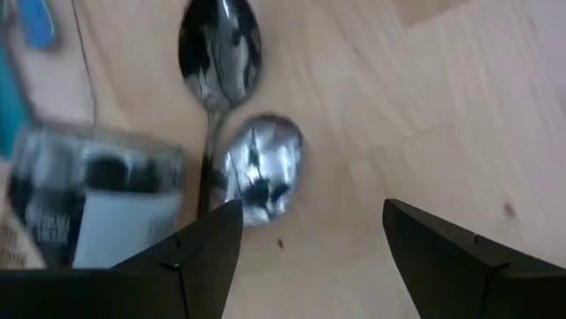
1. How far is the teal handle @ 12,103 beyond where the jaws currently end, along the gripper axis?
~4.4cm
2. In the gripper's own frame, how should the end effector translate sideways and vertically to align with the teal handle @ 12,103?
14.3cm left and 3.3cm up
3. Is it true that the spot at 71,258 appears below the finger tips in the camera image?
yes
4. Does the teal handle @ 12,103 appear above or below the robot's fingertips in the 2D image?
above
